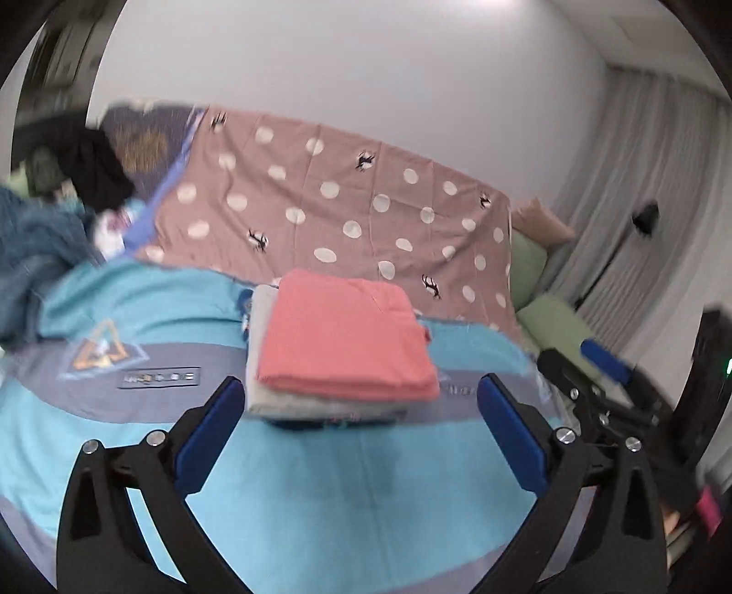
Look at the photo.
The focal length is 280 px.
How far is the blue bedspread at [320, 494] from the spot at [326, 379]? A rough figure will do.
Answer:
about 15 cm
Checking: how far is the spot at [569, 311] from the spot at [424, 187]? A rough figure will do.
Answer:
about 87 cm
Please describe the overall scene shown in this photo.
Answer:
The photo shows a bed with a blue and grey cover, on which a neat stack of folded fabric items rests between the dark jaws of a gripper. Behind the stack is a pinkish-brown cloth with white spots, with a heap of dark clothing to the left and green cushions to the right. A pale wall and a grey curtain form the background.
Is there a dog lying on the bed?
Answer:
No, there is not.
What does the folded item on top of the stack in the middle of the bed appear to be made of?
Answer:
It appears to be made of soft fabric.
